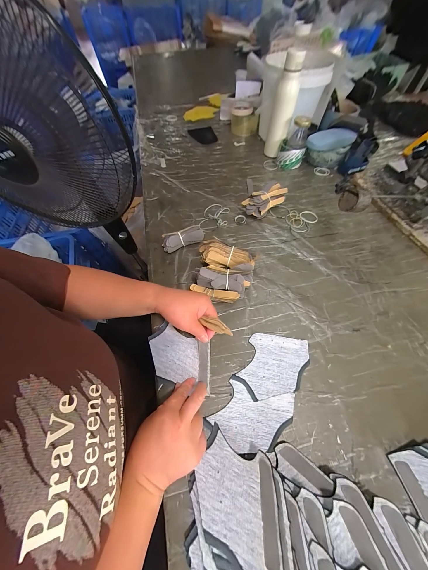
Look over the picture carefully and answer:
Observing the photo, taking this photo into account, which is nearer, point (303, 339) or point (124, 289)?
point (124, 289)

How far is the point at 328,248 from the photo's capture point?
1.566ft

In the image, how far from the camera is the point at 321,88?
0.604 metres

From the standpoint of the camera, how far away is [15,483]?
142 millimetres

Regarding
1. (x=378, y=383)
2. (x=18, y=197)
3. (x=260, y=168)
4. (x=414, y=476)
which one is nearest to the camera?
(x=414, y=476)

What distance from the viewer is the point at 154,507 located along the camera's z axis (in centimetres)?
22.5

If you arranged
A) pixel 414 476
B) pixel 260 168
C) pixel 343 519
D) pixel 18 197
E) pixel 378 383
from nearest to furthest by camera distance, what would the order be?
pixel 343 519 < pixel 414 476 < pixel 378 383 < pixel 18 197 < pixel 260 168

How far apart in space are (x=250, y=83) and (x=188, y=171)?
499 mm

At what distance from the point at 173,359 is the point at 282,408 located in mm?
193

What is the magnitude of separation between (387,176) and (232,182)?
463 mm

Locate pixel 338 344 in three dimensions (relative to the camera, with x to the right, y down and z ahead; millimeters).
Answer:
(230, 110, 357)

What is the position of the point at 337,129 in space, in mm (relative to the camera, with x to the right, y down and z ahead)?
(384, -483, 601)

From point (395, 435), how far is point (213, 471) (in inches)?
10.70

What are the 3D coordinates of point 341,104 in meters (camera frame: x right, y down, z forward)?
(0.426, -0.607, 0.648)

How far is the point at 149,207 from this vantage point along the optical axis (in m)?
0.551

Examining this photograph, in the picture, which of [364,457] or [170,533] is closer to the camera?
[170,533]

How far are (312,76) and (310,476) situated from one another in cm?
92.9

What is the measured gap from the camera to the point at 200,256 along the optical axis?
45.8 centimetres

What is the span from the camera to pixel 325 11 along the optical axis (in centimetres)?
141.7

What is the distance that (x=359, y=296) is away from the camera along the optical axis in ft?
1.332

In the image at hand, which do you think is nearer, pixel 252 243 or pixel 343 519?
pixel 343 519

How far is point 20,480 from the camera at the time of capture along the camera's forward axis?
145 mm

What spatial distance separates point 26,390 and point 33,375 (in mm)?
13
